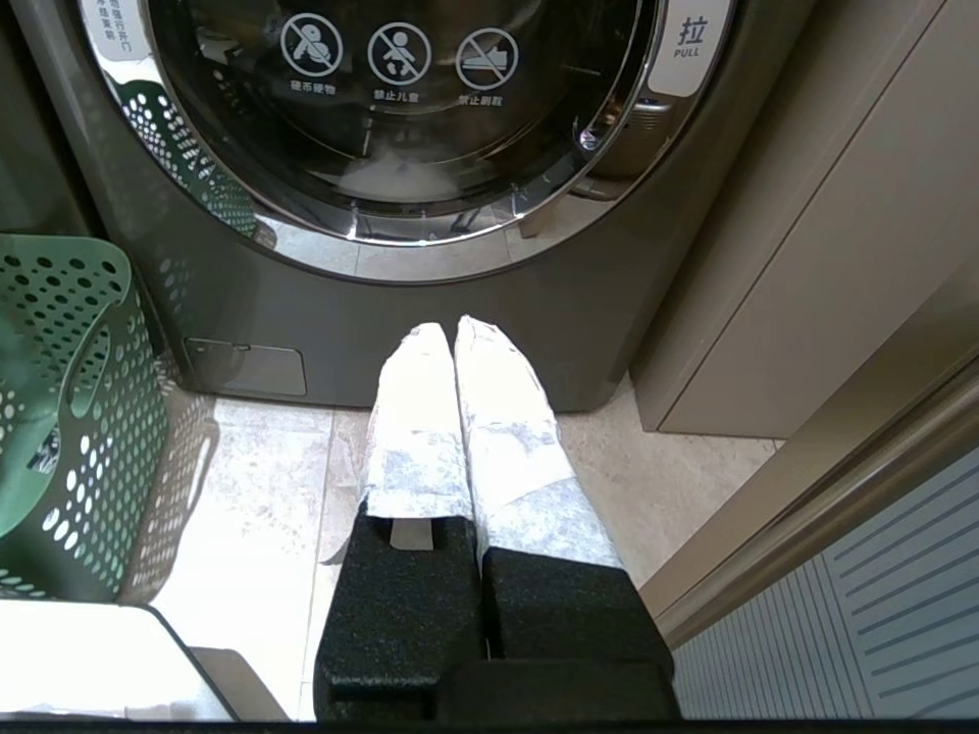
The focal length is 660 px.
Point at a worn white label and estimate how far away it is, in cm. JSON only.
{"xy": [673, 64], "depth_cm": 54.7}
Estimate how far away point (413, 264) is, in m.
0.728
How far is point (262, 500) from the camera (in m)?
0.920
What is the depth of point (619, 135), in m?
0.604
